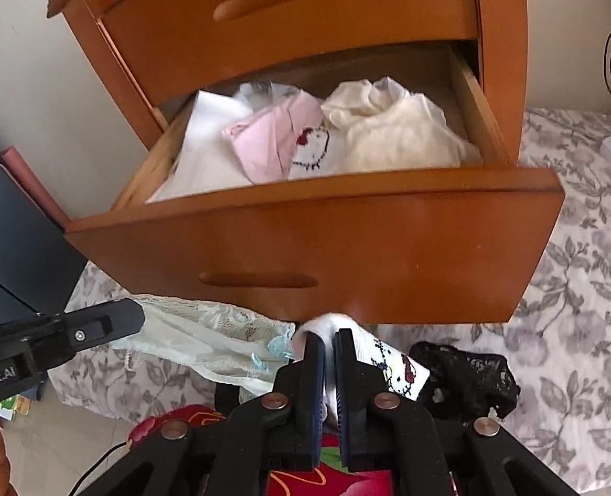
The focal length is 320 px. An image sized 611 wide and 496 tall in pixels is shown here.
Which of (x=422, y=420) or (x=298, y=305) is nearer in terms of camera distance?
(x=422, y=420)

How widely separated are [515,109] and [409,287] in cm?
22.8

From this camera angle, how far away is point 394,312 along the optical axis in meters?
0.234

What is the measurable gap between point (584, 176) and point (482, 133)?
382 millimetres

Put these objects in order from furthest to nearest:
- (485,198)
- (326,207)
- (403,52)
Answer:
(403,52) > (326,207) > (485,198)

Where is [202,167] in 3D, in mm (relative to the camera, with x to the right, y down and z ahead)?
(-108, -83, 315)

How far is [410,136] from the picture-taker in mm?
228

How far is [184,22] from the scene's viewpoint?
257 mm

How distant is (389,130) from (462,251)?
118mm

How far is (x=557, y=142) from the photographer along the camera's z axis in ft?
1.468

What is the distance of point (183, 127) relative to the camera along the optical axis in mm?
387

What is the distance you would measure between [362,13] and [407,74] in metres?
0.155

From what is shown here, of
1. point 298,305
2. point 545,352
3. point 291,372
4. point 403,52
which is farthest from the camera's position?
point 403,52

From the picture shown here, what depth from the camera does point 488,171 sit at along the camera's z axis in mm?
128

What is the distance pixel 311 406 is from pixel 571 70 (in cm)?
78.8

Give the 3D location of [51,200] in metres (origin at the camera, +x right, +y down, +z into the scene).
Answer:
(-1.339, -0.253, 1.293)

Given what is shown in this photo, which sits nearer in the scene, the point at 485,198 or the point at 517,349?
the point at 485,198

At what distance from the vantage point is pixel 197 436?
6.9 centimetres

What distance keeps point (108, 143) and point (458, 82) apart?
1.089 metres

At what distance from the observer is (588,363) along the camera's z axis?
24.9cm

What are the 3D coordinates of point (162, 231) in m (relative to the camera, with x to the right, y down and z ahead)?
(-0.097, -0.011, 0.205)

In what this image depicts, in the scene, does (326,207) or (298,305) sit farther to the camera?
(298,305)

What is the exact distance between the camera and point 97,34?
258 millimetres
